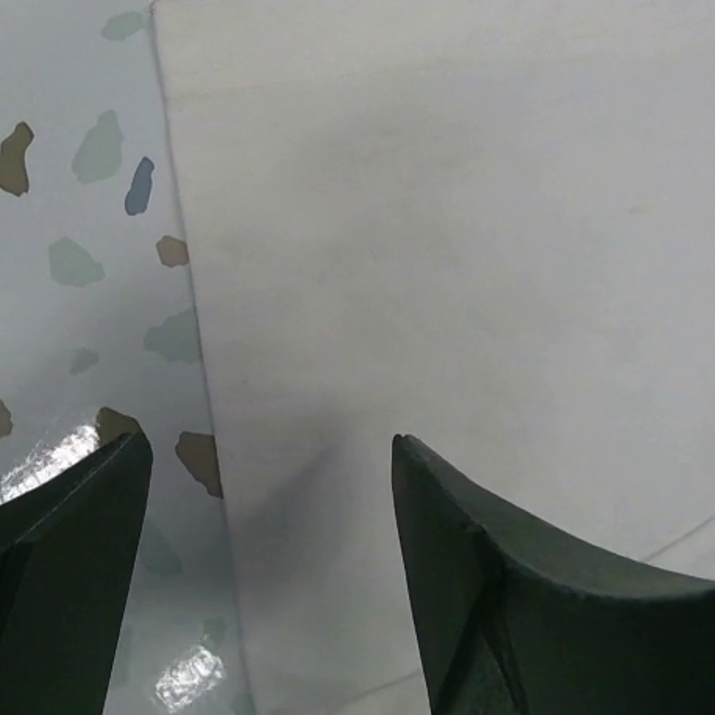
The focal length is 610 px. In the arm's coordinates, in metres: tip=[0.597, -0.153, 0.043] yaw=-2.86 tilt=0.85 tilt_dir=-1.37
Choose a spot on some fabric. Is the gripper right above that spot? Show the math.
Fabric: at (487, 227)
Where the gripper would land: (263, 432)
Error right in the picture ≈ 0.066 m
Error up in the picture ≈ 0.061 m
Picture right, in the arm's axes = (cos(yaw), sin(yaw)) = (cos(-2.86), sin(-2.86)) = (-0.961, -0.278)
Picture up, in the arm's axes = (-sin(yaw), cos(yaw)) = (0.278, -0.961)
Move = error right * picture right + error up * picture up = 0.066 * (-0.961, -0.278) + 0.061 * (0.278, -0.961) = (-0.046, -0.077) m
New position = tip + move = (0.597, -0.153) + (-0.046, -0.077) = (0.551, -0.230) m
Length of the move = sqrt((-0.046)^2 + (-0.077)^2) = 0.090 m
Lined up (within 0.02 m)? 0.090 >= 0.02, so no
